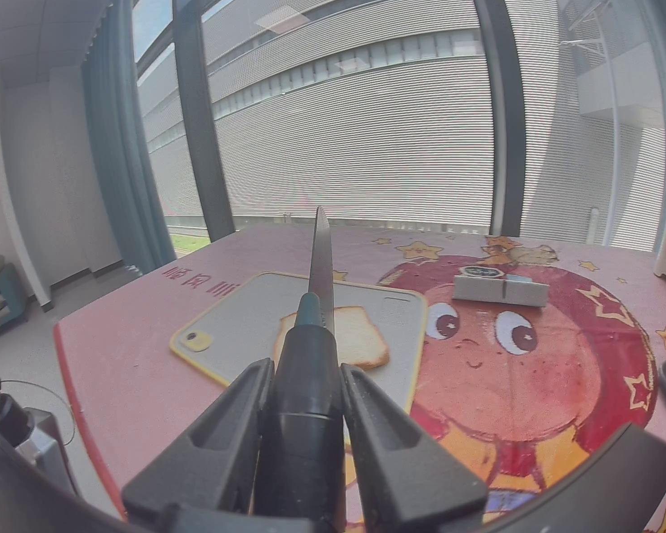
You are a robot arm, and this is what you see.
For this photo, is pixel [138, 243] or pixel [139, 159] closer to the camera?
Answer: Pixel [139, 159]
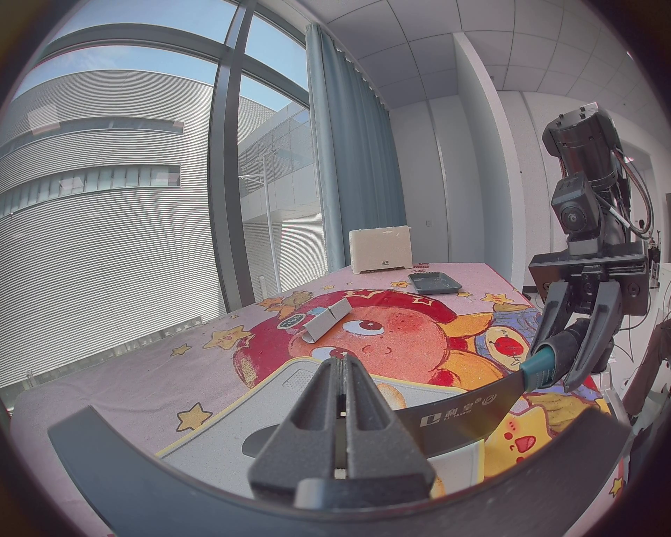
For this photo, is pixel [228, 351] or pixel [202, 330] closer to the camera?
Answer: Pixel [228, 351]
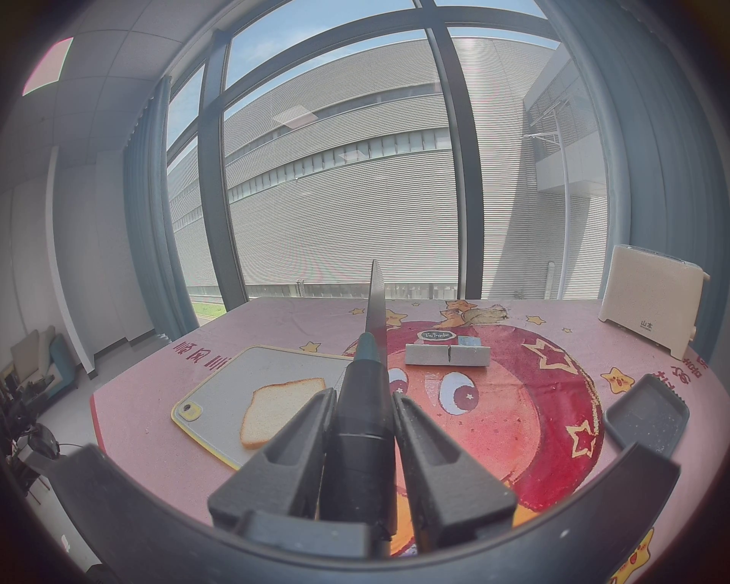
For this photo, is pixel [189, 246] or pixel [205, 185] closer to the camera?
Answer: Pixel [205, 185]
